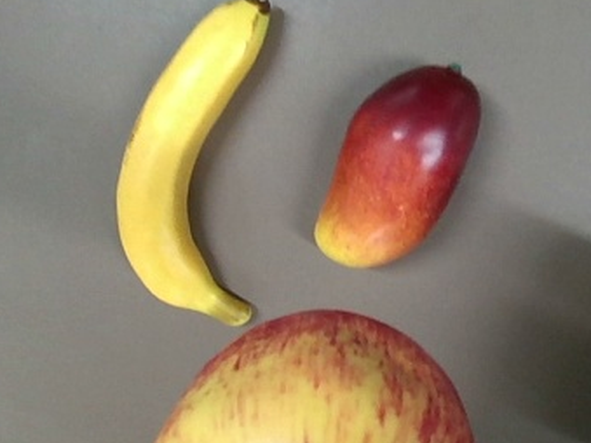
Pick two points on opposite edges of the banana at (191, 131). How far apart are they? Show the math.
Real span ≈ 16.3 cm
Endpoints: (181, 308), (198, 24)
Span in pixels = √((198 - 181)² + (308 - 24)²) = 285 px
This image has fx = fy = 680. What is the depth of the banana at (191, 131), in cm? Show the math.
Depth = focal length × real span / span in pixels = 680 × 16.3 / 285 = 38.9 cm
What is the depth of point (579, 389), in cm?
42.2
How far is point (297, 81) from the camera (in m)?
0.399
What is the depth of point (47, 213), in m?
0.432
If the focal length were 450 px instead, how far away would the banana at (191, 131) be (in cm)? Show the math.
Depth = focal length × real span / span in pixels = 450 × 16.3 / 285 = 25.7 cm
